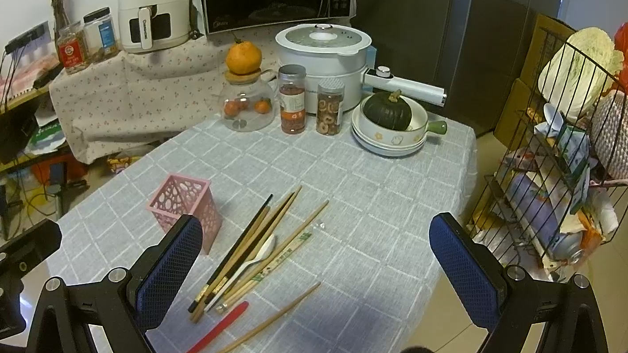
Operator: Using screen coordinates where y increases downward, is the dy needed to move a cursor from the dark green squash seen at (387, 111) to the white spoon seen at (269, 245) negative or positive?
Robot: positive
Operator: Viewing this photo on a small screen that starts at the top and scrolls down, which of the white rice cooker seen at (331, 51) or the dark green squash seen at (387, 111) comes into view first?
Robot: the white rice cooker
Operator: If I drag the dark green squash seen at (387, 111) straight toward the wooden chopstick seen at (262, 211), which way does it move in the image, right or left?
Robot: left
